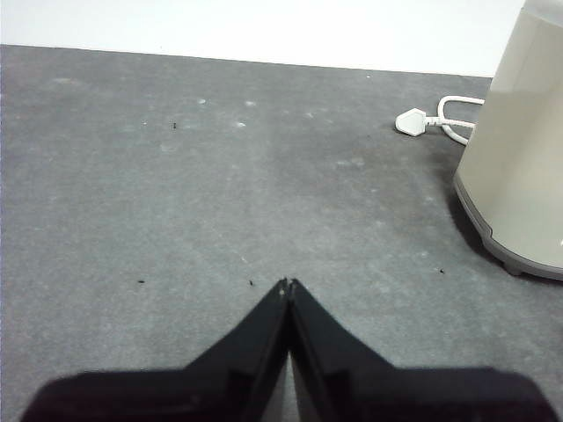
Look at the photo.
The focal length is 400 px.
Weighing the spot at 124,53 against the grey desk at 221,192 for camera distance, the nearer is the grey desk at 221,192.
Weighing the spot at 310,151 against the spot at 418,40 for camera distance, the nearer is the spot at 310,151.
Weighing the spot at 104,298 against the spot at 42,358 for camera distance, the nearer is the spot at 42,358.
The actual distance between the spot at 124,53 and the grey desk at 221,192 is close to 17in.
The actual distance between the spot at 42,358 and the spot at 310,151 is close to 12in.
The camera's distance to the spot at 433,144 comes out to 19in.
